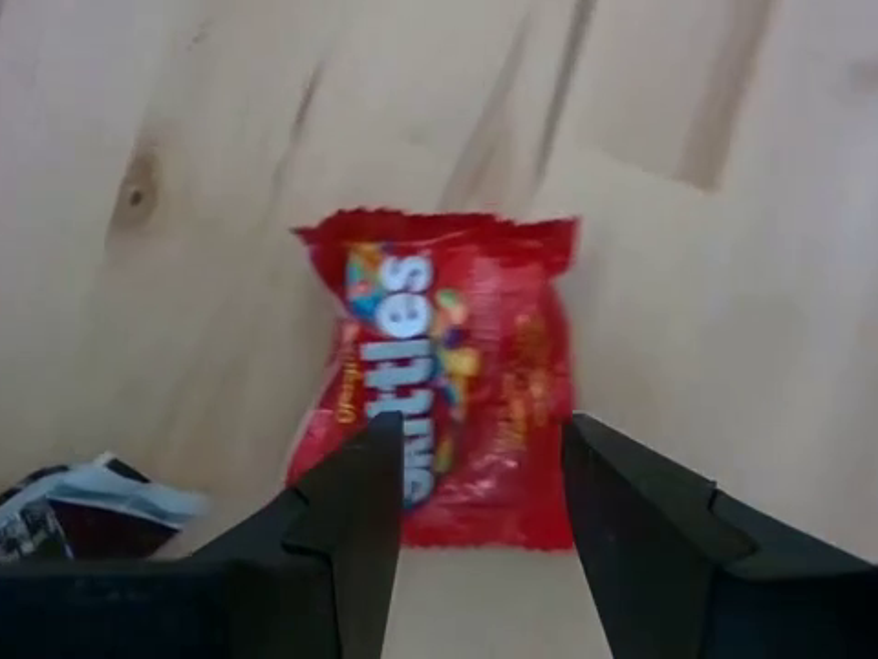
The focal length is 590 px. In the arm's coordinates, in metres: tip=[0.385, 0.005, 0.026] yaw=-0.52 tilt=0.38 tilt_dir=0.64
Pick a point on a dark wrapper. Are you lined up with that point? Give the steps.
Dark wrapper: pixel (52, 511)
Spot straight below the gripper: (468, 425)
Offset right in the picture ≈ -0.082 m
Offset up in the picture ≈ -0.014 m
Picture right, in the arm's axes = (cos(yaw), sin(yaw)) = (cos(-0.52), sin(-0.52)) = (0.868, -0.497)
Picture up, in the arm's axes = (-sin(yaw), cos(yaw)) = (0.497, 0.868)
Move = offset right × picture right + offset up × picture up = -0.082 × (0.868, -0.497) + (-0.014) × (0.497, 0.868) = (-0.078, 0.029) m
Goal = tip + move = (0.385, 0.005) + (-0.078, 0.029) = (0.307, 0.034) m
Distance to move = √((-0.078)² + 0.029²) = 0.083 m
Lined up (within 0.02 m)? 0.083 ≥ 0.02, so no
